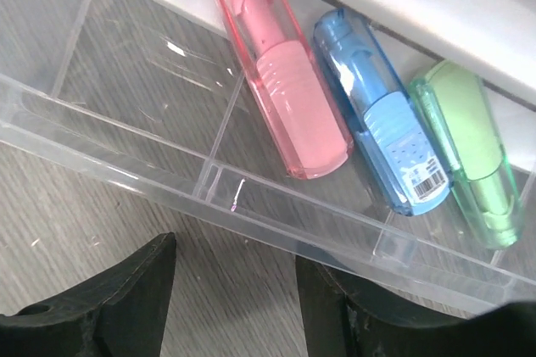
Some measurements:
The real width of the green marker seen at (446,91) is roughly 2.3 centimeters.
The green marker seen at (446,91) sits 14.2 centimeters from the camera.
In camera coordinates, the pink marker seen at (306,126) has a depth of 13.0 centimeters.
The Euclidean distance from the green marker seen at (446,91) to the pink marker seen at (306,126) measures 6.0 centimeters.
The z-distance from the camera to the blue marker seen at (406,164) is 14.0 centimeters.
